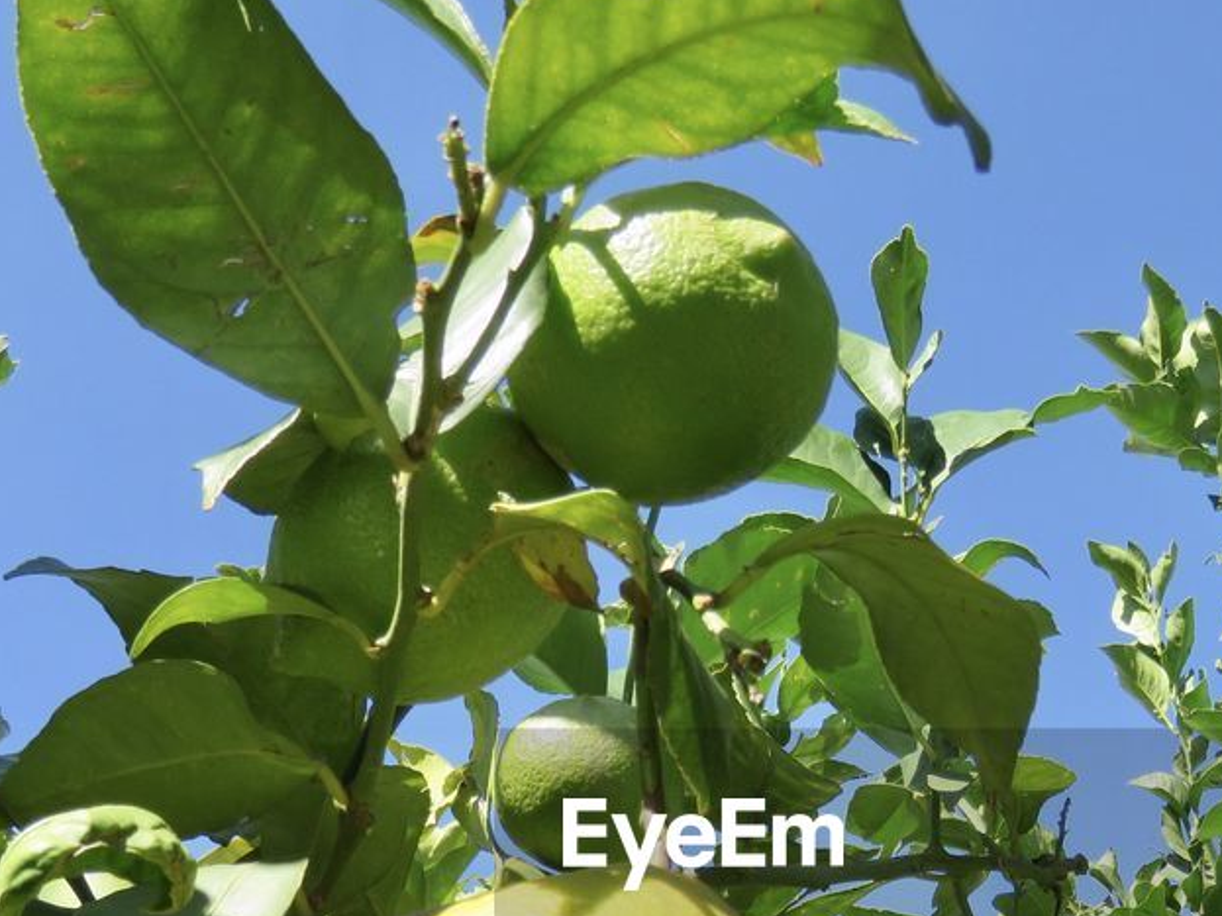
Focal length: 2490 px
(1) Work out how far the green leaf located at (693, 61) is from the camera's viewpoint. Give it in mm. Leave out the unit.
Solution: 369
